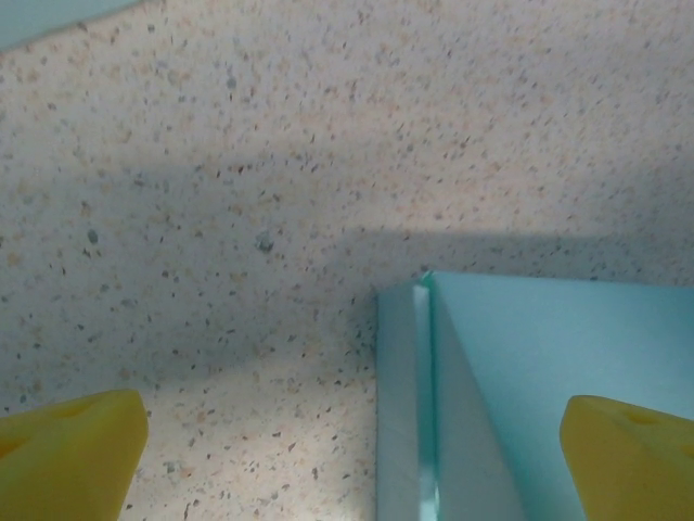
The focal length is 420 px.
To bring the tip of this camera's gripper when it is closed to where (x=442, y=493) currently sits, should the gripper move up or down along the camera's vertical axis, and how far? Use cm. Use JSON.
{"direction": "down", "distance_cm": 3.8}

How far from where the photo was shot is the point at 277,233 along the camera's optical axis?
177 mm

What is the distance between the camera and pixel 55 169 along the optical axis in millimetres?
158

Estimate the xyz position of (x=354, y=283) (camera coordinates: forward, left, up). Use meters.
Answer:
(0.182, -0.003, -0.010)

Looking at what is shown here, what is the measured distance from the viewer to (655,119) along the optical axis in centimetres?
25.1

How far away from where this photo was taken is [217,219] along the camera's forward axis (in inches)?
6.74

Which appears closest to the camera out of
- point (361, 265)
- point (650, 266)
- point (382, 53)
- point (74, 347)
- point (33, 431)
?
point (33, 431)

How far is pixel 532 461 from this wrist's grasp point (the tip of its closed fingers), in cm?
4.9

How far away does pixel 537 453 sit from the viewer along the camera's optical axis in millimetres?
107

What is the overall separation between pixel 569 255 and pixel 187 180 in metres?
0.188

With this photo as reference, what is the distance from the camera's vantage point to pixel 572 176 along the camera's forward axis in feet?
0.741

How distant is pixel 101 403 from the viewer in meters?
0.082

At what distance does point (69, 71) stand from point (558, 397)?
0.690 feet

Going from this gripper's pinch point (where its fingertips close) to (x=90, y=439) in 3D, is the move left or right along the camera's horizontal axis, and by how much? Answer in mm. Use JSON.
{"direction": "left", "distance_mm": 48}

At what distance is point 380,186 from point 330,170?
2.4cm

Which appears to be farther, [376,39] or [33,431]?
[376,39]

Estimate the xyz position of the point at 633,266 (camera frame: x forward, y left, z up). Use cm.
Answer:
(22.7, -15.6, -0.4)

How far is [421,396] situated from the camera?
0.459ft

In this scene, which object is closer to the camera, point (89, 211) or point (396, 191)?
point (89, 211)

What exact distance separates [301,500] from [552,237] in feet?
0.558

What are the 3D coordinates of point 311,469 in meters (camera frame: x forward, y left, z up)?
(0.165, 0.014, -0.082)

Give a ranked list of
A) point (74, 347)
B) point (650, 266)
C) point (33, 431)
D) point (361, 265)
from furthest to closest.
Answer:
point (650, 266) → point (361, 265) → point (74, 347) → point (33, 431)

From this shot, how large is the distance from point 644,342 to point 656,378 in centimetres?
1.5

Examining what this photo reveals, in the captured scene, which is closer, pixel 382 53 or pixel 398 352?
pixel 398 352

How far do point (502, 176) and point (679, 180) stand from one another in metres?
0.124

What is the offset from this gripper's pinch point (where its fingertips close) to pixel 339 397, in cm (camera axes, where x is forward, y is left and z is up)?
(8.0, 0.4, -2.2)

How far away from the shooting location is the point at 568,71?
9.36 inches
